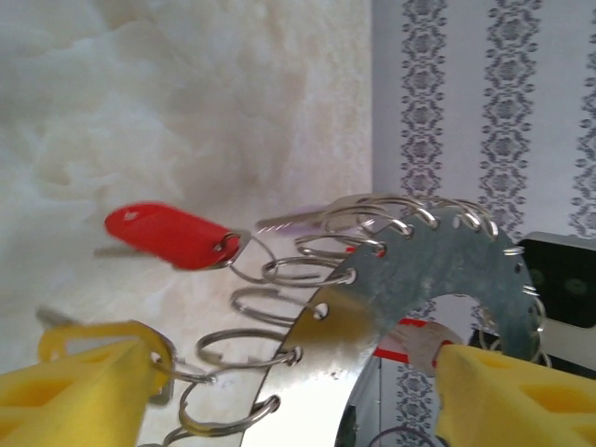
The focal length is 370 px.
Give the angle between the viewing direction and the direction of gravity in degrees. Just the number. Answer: 65
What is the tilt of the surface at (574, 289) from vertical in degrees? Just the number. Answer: 18
